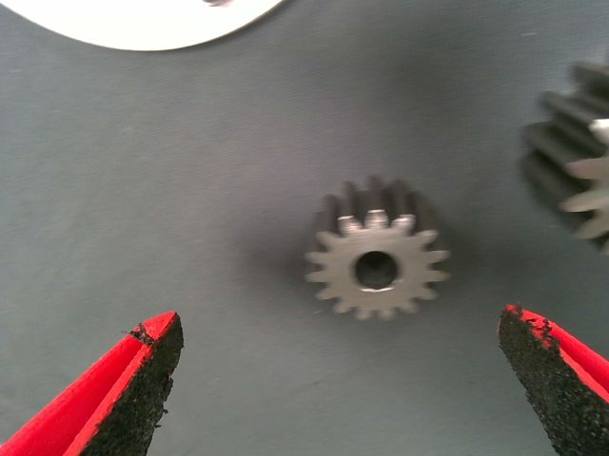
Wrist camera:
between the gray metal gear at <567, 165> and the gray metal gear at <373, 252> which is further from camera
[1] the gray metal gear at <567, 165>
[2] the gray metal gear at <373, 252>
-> 2
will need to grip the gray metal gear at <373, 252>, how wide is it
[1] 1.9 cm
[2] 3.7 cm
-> 2
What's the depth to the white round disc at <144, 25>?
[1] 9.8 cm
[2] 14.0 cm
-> 1
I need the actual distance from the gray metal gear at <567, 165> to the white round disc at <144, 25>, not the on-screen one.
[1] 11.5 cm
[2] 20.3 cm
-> 1
